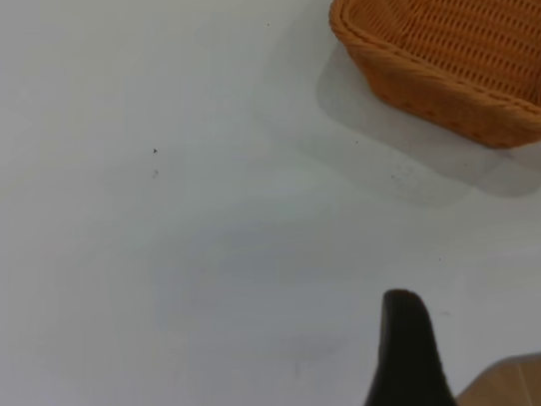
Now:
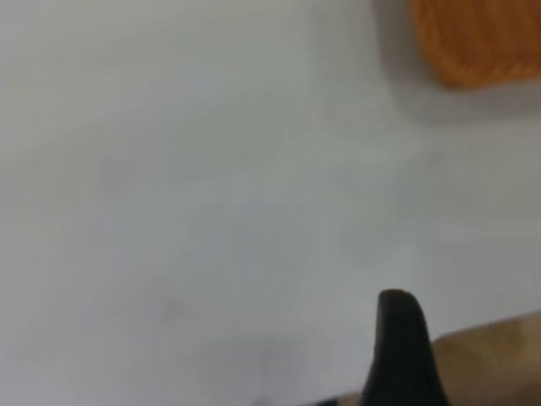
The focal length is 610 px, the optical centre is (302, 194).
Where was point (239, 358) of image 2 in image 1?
[274, 356]
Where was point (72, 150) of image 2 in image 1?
[126, 130]
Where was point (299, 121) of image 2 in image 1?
[362, 118]
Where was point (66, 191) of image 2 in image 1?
[114, 168]
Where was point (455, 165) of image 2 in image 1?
[532, 173]
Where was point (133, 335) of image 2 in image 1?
[161, 319]
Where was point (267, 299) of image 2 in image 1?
[311, 296]
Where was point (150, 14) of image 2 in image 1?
[220, 12]
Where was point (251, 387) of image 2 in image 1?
[284, 390]
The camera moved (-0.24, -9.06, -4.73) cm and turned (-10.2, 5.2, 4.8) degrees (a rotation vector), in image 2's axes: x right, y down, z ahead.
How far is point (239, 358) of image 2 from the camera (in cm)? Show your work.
Same point in image 1: (274, 356)
Lens distortion: small
With the camera's turn undone = (274, 356) rotated by (10.2, -5.2, -4.8) degrees = (229, 249)
Shift in y = 249 - 358 = -109 px
Pixels from centre = 249 - 194 = 55 px
Depth = (focal length * move down - pixels from centre * move ahead) / shift = (610 * (-9.06) - 55 * (-4.73)) / (-109) = (-5526.6 - (-260.15)) / (-109) = -5266.45 / (-109) = 48.3 cm
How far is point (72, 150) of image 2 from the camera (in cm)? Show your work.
Same point in image 1: (126, 130)
Lens distortion: small
With the camera's turn undone = (126, 130) rotated by (10.2, -5.2, -4.8) degrees = (47, 32)
Shift in y = 32 - 150 = -118 px
Pixels from centre = 32 - 194 = -162 px
Depth = (focal length * move down - pixels from centre * move ahead) / shift = (610 * (-9.06) - (-162) * (-4.73)) / (-118) = (-5526.6 - 766.26) / (-118) = -6292.86 / (-118) = 53.3 cm
